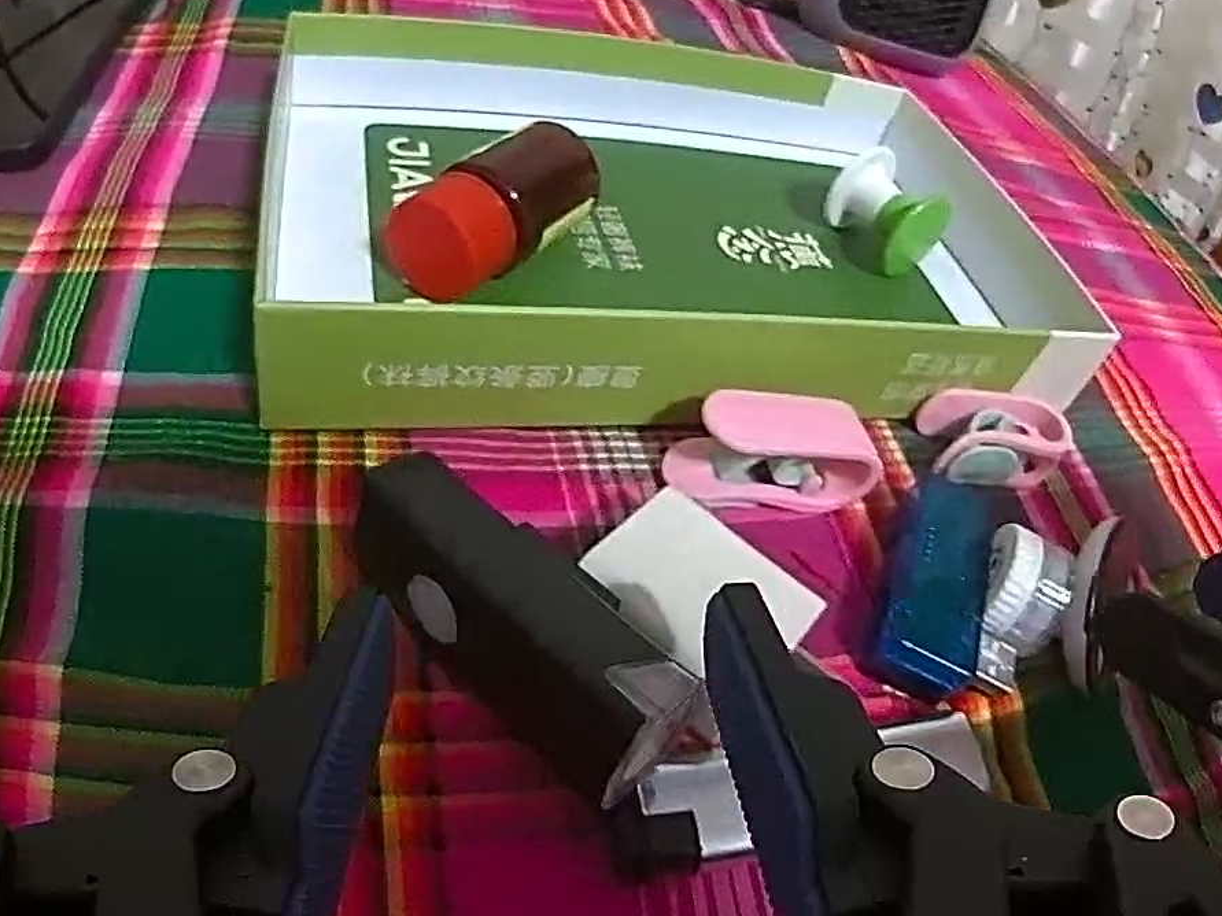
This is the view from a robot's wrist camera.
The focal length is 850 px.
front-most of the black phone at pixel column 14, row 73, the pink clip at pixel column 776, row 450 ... the pink clip
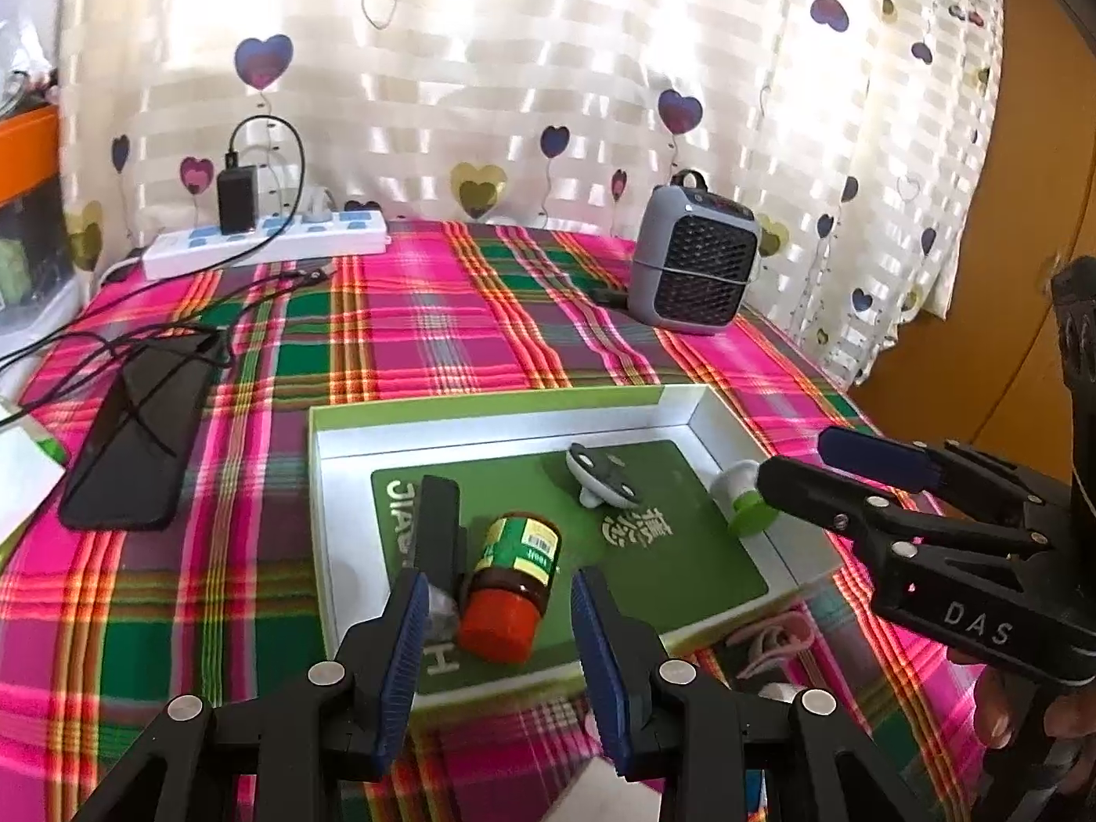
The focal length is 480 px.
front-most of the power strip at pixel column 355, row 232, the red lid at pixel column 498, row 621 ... the red lid
